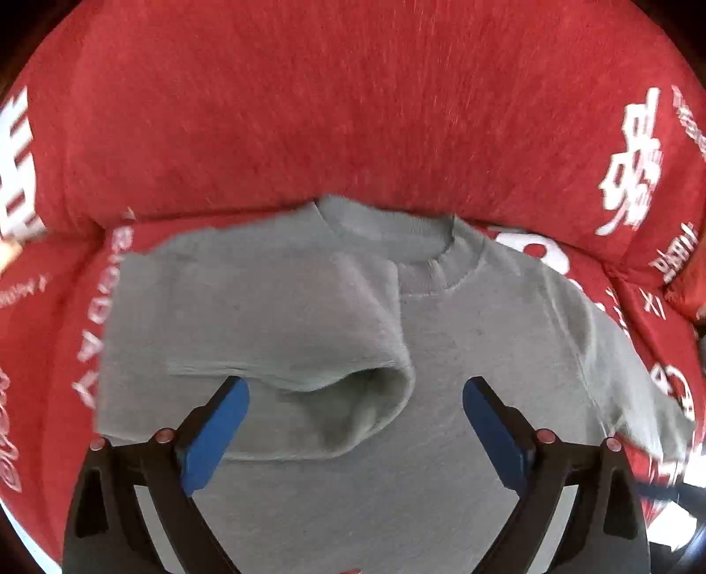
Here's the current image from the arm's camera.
Straight-line distance, the red sofa backrest at (353, 111) to the small grey sweater at (463, 353): 7.5 in.
In this image, the depth of the small grey sweater at (463, 353) is roughly 6.7 in.
The depth of the surface at (351, 524) is 4.7 in.
